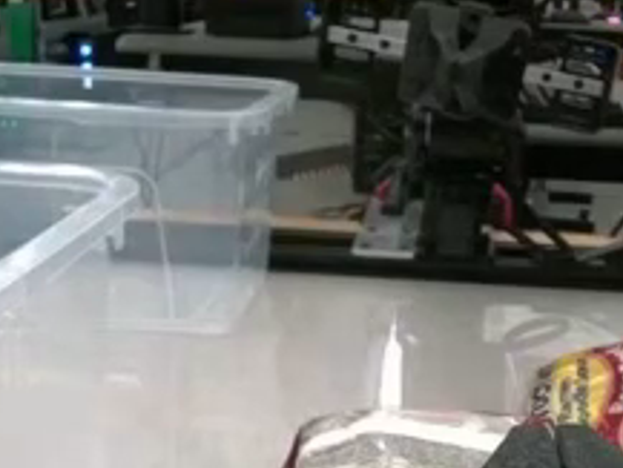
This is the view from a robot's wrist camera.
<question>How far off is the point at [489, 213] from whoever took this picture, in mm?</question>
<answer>approximately 760 millimetres</answer>
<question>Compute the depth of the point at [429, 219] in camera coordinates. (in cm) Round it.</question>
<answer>approximately 75 centimetres</answer>
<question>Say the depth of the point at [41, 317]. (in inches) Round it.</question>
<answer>approximately 14 inches</answer>
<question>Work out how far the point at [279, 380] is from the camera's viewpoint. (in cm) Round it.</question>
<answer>approximately 55 centimetres</answer>
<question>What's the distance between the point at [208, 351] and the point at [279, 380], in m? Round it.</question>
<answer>approximately 0.06 metres</answer>
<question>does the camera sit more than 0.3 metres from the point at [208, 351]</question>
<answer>yep</answer>
